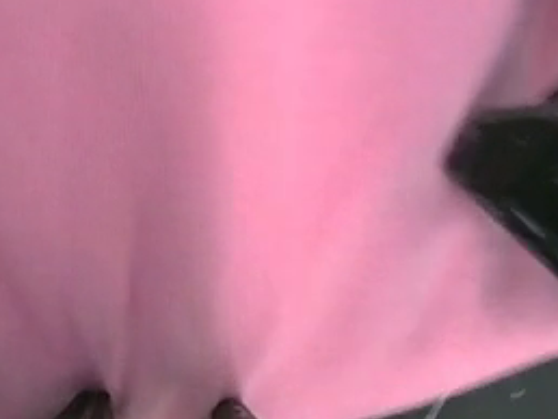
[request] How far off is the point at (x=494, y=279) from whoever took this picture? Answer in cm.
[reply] 17.0 centimetres
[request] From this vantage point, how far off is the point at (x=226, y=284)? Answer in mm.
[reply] 152 millimetres
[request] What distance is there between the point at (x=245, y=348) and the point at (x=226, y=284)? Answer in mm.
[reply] 14 millimetres
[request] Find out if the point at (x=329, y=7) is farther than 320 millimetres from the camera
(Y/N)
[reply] N
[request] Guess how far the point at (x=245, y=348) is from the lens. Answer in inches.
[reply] 6.2 inches
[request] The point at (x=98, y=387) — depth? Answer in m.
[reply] 0.151 metres
